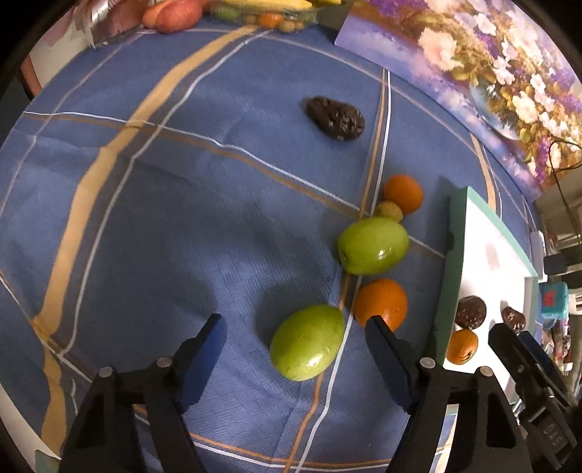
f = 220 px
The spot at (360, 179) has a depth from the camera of 17.7 cm.
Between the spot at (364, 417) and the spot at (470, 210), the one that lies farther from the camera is the spot at (470, 210).
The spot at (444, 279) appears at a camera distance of 17.4 cm.
